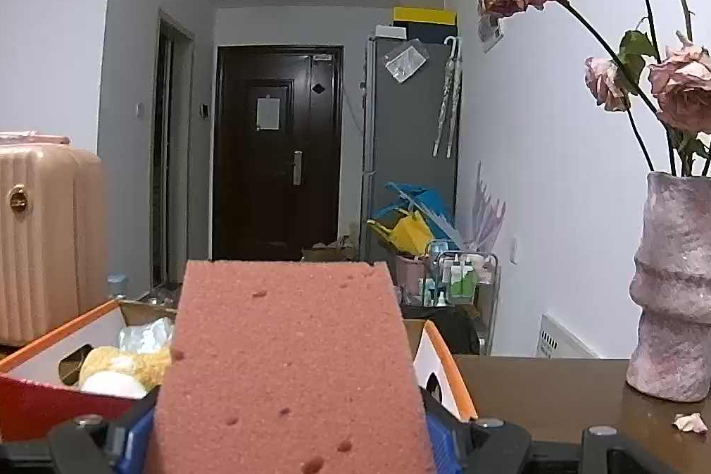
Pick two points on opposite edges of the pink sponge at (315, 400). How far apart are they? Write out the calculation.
Physical size ≈ 6.2 cm
Edge pixels: (159, 398), (420, 402)
Apparent size = √((420 - 159)² + (402 - 398)²) = 261 px
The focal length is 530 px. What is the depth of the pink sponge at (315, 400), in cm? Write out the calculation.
Depth = focal length · physical size / apparent size = 530 · 6.2 / 261 = 12.6 cm
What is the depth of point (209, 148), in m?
4.762
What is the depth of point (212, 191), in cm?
492.1
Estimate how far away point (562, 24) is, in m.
1.255
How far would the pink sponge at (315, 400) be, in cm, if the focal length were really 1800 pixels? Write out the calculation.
Depth = focal length · physical size / apparent size = 1800 · 6.2 / 261 = 42.8 cm
